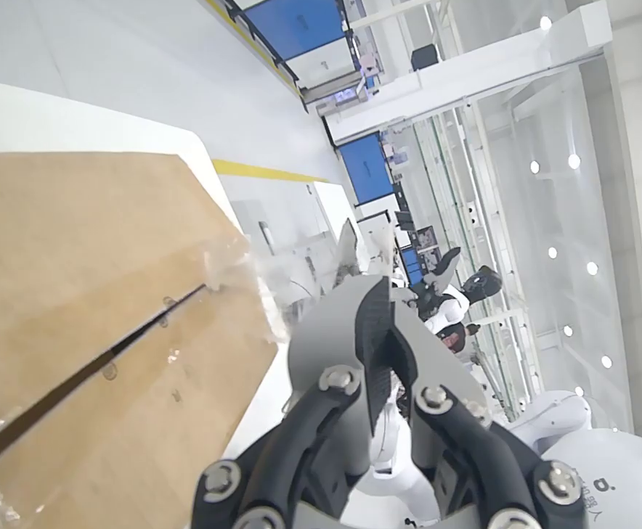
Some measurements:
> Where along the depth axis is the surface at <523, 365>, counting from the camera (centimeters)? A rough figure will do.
About 791 cm.
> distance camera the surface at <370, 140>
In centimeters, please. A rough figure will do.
Maybe 793 cm.
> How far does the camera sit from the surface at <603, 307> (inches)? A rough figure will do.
That's 269 in.
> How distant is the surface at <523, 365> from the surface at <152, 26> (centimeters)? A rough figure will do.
Roughly 919 cm.
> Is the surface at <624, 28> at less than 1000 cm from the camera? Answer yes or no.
yes
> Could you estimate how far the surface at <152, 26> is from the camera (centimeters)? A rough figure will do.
Around 221 cm.
